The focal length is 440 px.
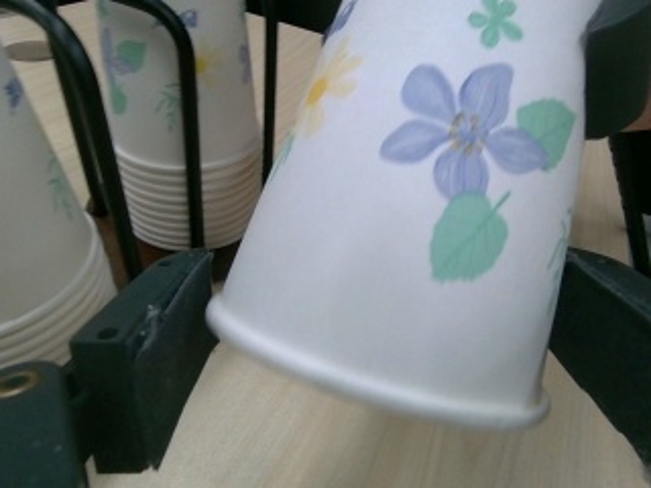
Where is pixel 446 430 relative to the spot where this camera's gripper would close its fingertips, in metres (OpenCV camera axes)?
(0.040, 0.072, 0.074)

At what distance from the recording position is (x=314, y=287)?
68mm

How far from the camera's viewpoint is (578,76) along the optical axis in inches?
2.89

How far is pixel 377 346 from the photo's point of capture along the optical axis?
65 mm

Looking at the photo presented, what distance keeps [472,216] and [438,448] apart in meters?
0.146

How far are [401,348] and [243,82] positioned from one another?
15.8 centimetres

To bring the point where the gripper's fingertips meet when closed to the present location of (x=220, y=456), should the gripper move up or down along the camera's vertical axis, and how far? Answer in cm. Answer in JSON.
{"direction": "down", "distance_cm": 7.3}

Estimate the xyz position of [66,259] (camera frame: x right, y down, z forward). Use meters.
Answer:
(-0.083, 0.005, 0.143)

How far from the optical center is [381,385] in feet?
0.209

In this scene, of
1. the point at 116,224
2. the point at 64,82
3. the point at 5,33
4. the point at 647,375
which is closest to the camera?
the point at 647,375

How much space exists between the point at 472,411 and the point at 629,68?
0.211 ft

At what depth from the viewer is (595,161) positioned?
15.64 inches

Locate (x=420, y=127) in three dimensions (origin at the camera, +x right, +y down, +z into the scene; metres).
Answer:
(0.015, -0.018, 0.068)

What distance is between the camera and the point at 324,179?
7.1 cm

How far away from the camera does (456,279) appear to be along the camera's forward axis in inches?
2.61

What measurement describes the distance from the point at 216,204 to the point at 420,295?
0.528 feet

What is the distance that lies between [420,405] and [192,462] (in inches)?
5.25

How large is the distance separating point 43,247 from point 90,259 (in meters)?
0.024

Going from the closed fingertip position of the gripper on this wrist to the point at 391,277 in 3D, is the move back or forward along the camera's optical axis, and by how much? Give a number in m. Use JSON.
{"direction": "back", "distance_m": 0.047}

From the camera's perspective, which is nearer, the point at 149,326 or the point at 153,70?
the point at 149,326

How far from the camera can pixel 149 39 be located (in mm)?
160

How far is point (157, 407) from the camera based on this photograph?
72mm

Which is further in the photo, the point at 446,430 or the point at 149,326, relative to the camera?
the point at 446,430

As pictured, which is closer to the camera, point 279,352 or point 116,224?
point 279,352

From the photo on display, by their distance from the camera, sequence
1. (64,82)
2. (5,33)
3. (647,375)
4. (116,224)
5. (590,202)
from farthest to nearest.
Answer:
1. (5,33)
2. (590,202)
3. (64,82)
4. (116,224)
5. (647,375)

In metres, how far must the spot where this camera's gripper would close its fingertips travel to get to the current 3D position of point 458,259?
0.048

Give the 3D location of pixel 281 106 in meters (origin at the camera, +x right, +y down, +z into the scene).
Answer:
(-0.038, -0.121, 0.389)
